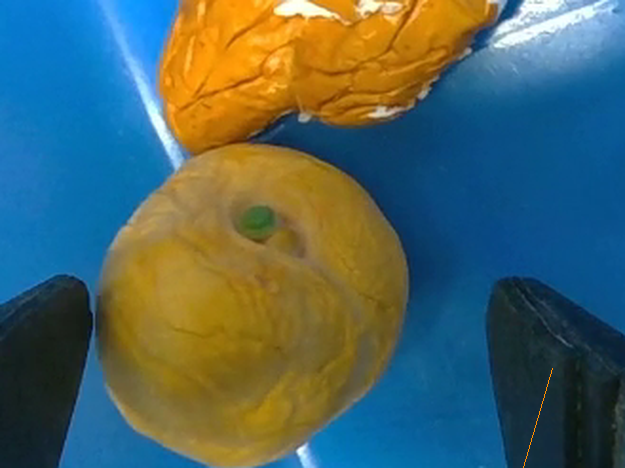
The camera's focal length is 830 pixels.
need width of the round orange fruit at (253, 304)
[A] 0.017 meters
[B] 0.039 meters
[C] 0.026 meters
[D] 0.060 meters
[D] 0.060 meters
